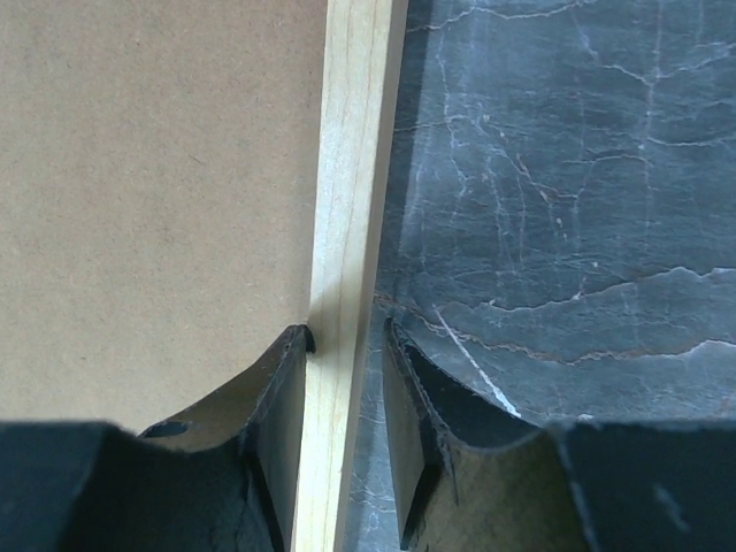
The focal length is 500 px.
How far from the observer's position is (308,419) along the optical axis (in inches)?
6.70

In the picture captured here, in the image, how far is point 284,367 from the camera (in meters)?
0.10

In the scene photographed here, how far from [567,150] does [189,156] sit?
10.5 centimetres

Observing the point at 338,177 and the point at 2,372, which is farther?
the point at 2,372

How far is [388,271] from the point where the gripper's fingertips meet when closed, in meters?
0.02

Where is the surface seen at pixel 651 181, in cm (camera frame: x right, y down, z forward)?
(6.7, -2.3, 12.1)

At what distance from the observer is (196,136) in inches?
5.61

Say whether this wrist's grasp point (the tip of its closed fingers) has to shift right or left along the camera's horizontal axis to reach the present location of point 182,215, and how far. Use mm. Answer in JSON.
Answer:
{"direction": "left", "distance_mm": 51}

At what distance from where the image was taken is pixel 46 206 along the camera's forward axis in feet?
0.56

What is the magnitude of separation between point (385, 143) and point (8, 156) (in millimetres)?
134

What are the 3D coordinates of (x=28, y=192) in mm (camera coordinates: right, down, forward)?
(-120, -29, 169)

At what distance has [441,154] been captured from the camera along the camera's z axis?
13.2 cm

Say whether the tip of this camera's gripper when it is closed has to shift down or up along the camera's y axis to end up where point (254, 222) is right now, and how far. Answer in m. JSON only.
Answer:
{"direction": "up", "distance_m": 0.033}

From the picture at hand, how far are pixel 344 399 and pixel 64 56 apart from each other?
137mm

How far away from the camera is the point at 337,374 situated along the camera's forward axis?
160mm

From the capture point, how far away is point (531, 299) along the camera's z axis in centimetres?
14.0

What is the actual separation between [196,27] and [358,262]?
3.02 inches

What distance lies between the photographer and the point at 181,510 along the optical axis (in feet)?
0.15

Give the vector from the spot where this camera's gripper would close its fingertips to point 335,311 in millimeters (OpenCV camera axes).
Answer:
(-3, -7, 1)

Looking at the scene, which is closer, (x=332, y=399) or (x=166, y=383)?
(x=332, y=399)

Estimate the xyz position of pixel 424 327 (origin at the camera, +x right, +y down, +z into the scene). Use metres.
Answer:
(0.017, 0.016, 0.153)

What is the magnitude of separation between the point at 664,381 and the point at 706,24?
8.8 centimetres

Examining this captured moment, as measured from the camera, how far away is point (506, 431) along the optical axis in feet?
0.24

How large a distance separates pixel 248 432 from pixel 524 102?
0.326 feet

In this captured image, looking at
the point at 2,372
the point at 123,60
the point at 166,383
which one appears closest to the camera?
the point at 123,60

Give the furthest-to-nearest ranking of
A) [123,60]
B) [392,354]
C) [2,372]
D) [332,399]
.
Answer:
1. [2,372]
2. [332,399]
3. [123,60]
4. [392,354]

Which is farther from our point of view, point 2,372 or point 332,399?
point 2,372
